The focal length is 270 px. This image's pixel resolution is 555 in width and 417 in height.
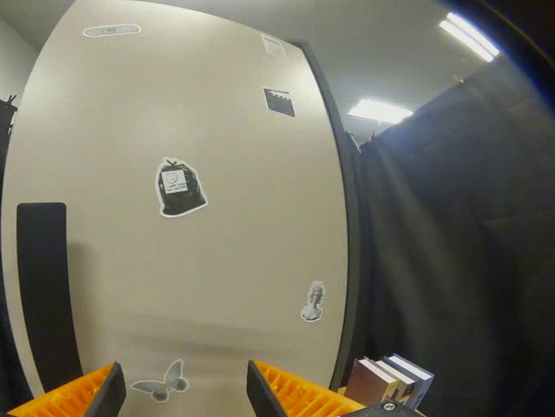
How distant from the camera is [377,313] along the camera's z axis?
3.627 ft

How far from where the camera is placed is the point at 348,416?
0.069 metres

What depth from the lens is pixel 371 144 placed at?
1473mm

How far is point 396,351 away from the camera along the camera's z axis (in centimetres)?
92.7

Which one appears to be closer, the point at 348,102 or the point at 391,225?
the point at 391,225

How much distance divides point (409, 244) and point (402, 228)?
93mm

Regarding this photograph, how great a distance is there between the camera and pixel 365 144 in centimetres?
152.3

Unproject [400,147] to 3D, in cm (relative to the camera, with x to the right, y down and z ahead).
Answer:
(64.2, -36.3, 123.1)

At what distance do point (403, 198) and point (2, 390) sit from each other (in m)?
1.873

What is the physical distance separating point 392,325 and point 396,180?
0.742 meters

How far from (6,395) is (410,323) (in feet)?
5.235

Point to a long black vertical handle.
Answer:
(45, 294)

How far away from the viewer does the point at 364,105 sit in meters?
3.139

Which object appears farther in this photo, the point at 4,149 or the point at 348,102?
the point at 348,102

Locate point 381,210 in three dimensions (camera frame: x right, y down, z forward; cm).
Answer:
(52.9, -0.9, 130.1)

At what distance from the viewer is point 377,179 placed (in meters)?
1.378

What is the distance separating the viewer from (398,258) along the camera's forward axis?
111.7cm

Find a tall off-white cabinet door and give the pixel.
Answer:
[182,259]
